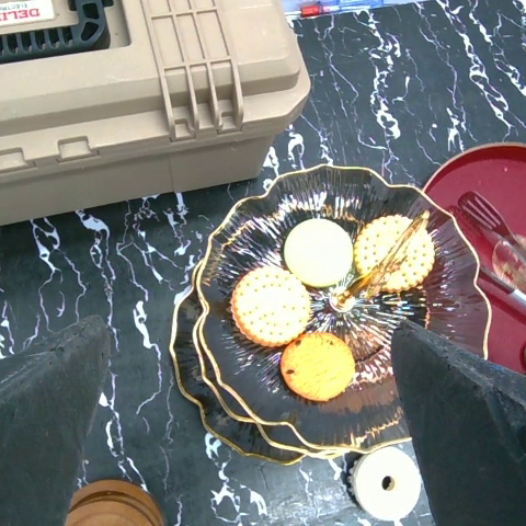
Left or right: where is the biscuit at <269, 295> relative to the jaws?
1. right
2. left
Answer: 1. right
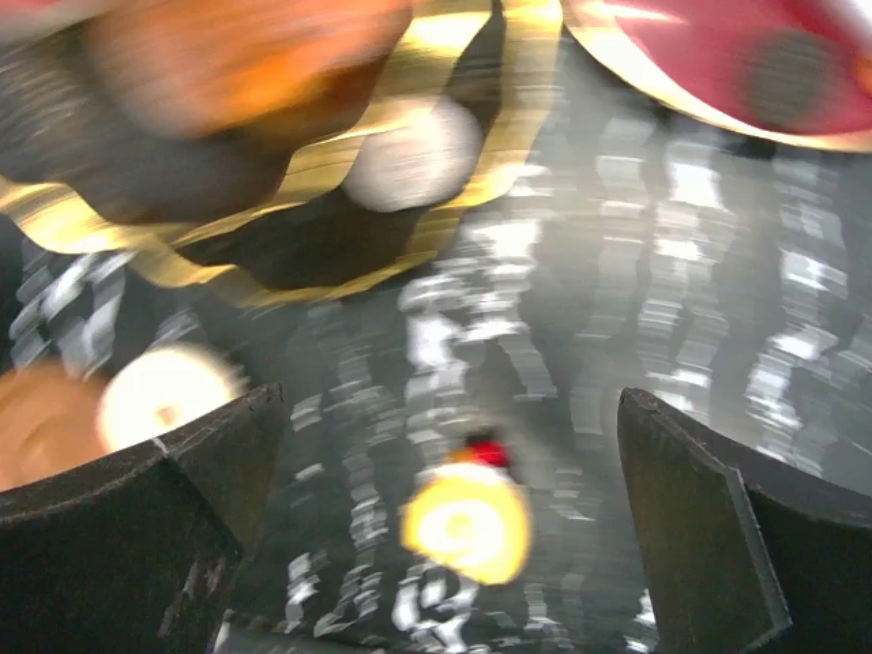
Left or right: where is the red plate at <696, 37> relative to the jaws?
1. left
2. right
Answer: 2. right
